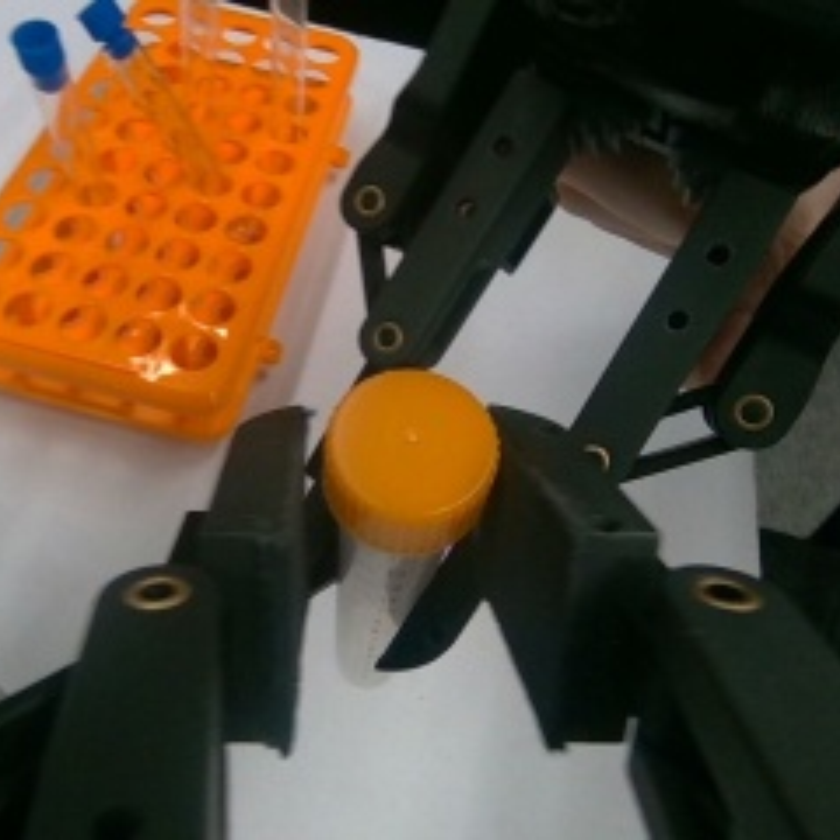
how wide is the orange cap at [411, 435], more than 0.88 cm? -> Yes
